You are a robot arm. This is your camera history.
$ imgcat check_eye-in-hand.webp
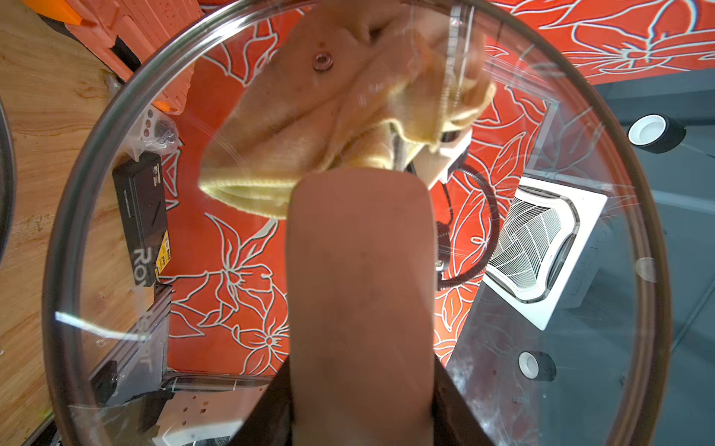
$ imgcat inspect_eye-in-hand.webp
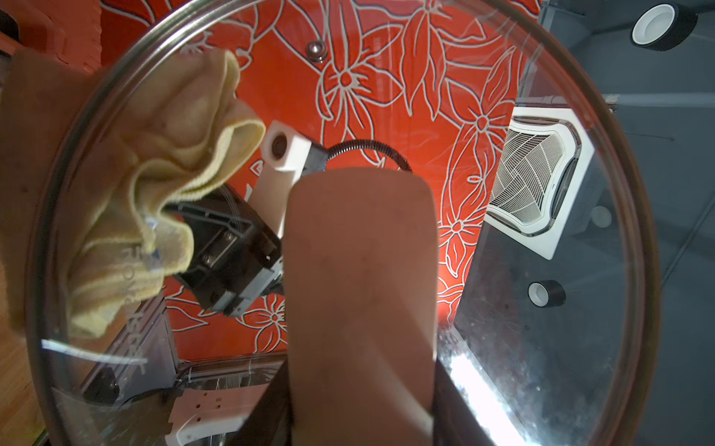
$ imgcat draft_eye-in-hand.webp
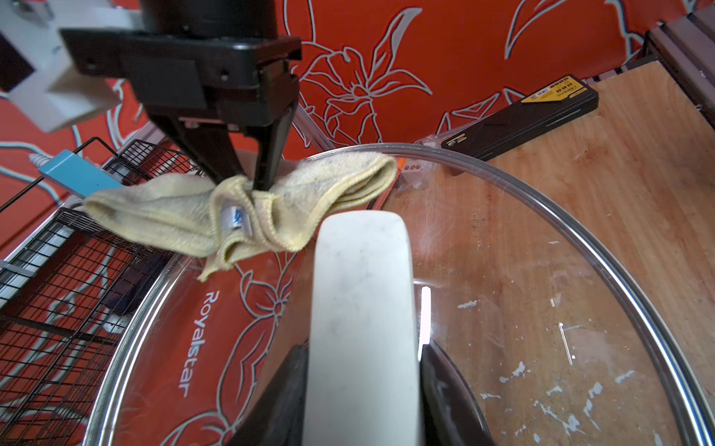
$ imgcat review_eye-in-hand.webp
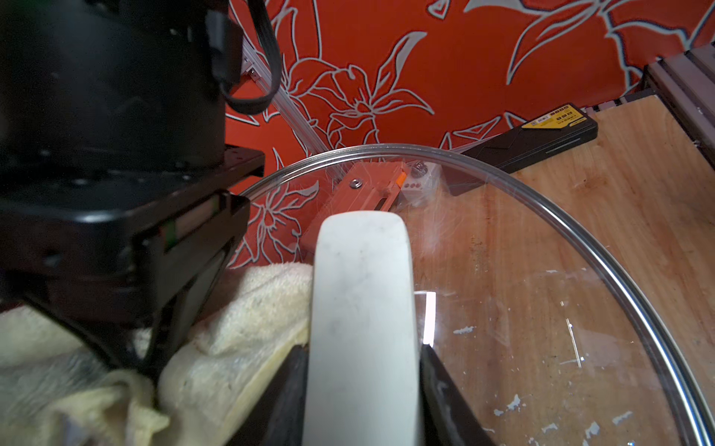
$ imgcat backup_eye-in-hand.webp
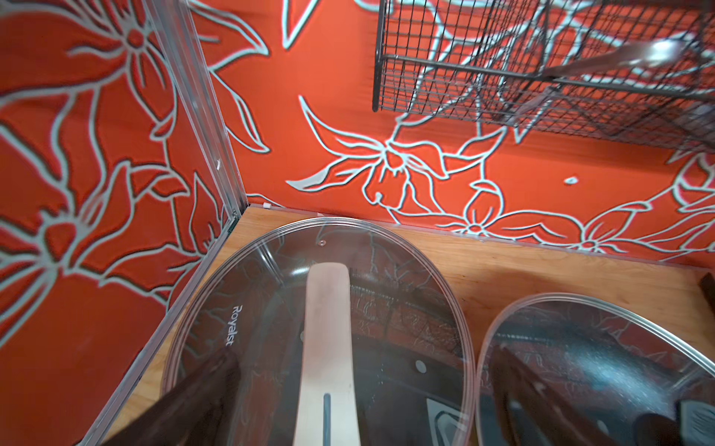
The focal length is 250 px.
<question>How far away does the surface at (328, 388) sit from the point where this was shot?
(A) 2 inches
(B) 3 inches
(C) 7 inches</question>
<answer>C</answer>
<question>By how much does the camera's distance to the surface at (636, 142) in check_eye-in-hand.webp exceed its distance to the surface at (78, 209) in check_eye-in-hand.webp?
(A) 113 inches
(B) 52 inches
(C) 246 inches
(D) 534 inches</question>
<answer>B</answer>
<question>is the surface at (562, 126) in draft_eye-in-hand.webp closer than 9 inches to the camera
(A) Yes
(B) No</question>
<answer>B</answer>
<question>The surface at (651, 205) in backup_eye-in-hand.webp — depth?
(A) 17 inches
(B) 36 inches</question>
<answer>A</answer>
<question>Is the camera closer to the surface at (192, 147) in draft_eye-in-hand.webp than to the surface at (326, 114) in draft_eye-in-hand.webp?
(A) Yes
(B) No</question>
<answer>A</answer>
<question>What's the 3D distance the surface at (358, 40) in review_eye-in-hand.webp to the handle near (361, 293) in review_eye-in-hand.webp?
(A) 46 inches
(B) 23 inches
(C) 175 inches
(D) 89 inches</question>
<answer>B</answer>
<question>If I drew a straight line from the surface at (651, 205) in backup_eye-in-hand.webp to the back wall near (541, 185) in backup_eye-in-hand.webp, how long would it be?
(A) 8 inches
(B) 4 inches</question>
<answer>A</answer>
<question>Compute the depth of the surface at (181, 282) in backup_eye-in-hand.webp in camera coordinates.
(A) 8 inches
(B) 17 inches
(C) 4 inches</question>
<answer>B</answer>
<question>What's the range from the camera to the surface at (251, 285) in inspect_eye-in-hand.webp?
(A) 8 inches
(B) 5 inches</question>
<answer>A</answer>
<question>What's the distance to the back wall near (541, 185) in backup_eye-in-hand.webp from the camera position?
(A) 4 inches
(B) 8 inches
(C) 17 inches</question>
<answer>C</answer>
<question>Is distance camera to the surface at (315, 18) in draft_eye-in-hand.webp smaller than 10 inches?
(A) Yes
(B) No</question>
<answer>B</answer>
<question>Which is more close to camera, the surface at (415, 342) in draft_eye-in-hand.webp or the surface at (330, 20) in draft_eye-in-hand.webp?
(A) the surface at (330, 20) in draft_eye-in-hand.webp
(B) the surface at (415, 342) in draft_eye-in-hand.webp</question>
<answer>B</answer>
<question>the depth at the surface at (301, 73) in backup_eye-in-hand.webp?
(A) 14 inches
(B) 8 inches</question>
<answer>A</answer>
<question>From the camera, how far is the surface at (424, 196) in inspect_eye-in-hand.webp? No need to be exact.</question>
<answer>3 inches</answer>
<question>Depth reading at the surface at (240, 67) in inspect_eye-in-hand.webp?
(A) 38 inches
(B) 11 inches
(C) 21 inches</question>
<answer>C</answer>
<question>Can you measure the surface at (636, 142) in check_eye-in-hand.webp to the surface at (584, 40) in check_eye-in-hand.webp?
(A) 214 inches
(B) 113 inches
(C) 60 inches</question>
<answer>C</answer>
